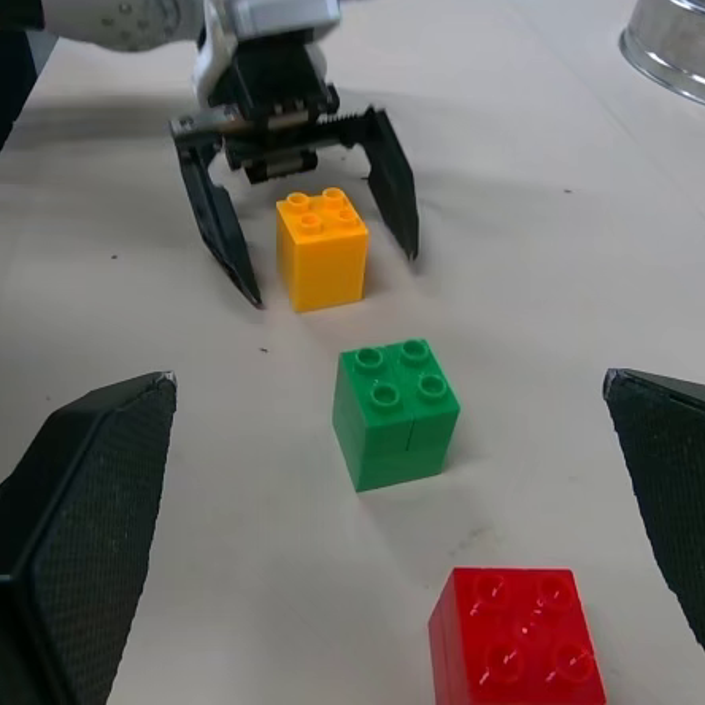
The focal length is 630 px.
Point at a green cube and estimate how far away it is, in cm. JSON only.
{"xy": [394, 412], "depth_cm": 18.3}
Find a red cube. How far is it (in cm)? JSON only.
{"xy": [515, 639], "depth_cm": 13.9}
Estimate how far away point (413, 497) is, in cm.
20.3
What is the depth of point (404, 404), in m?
0.185
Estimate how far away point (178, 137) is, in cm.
26.4
